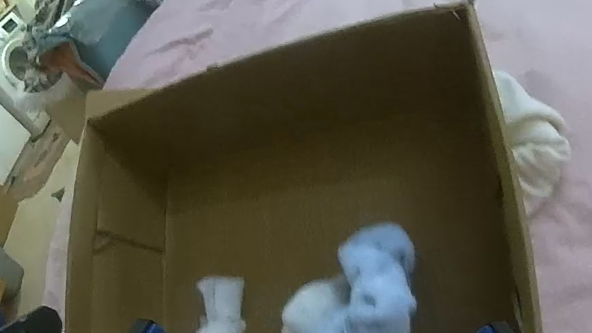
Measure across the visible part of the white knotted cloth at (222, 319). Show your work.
Actual size: about 3.3 cm
Edges: (200, 318), (245, 322)
Apparent size = sqrt((245 - 200)^2 + (322 - 318)^2) = 45 px
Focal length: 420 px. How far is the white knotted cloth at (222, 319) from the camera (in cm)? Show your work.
Depth = focal length * actual size / apparent size = 420 * 3.3 / 45 = 30.8 cm
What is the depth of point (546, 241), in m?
0.259
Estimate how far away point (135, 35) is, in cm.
61.0
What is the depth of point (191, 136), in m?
0.322
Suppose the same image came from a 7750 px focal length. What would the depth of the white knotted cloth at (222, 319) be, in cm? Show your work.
Depth = focal length * actual size / apparent size = 7750 * 3.3 / 45 = 568.3 cm
